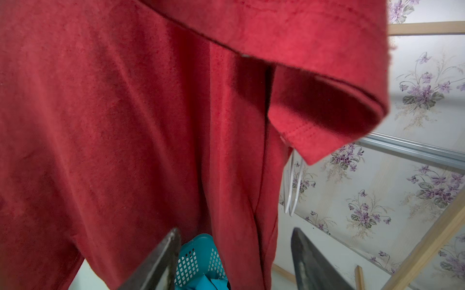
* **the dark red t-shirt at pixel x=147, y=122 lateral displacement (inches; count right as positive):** -3.6
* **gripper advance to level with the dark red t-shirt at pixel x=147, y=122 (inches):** 3.8
